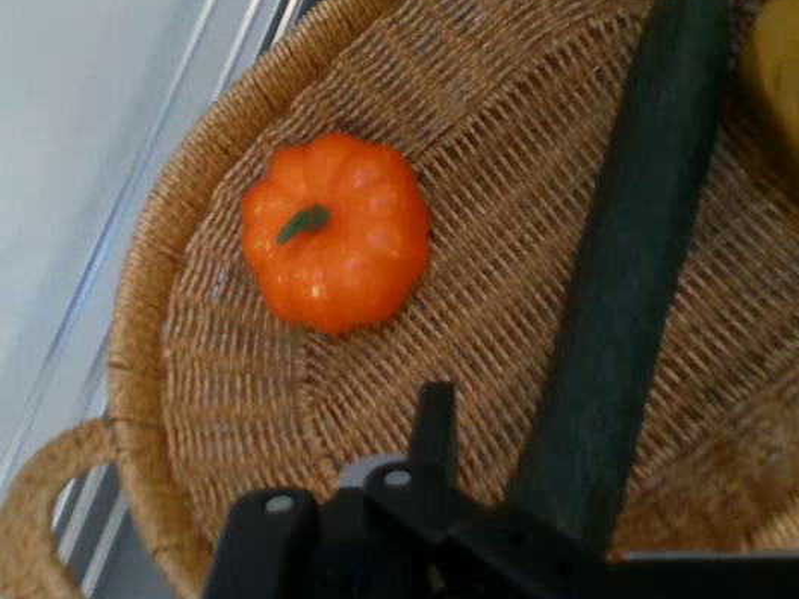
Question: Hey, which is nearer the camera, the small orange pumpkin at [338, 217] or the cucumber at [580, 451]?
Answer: the cucumber

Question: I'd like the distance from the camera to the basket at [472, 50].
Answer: about 41.0 cm

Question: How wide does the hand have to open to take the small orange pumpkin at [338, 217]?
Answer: about 7.4 cm

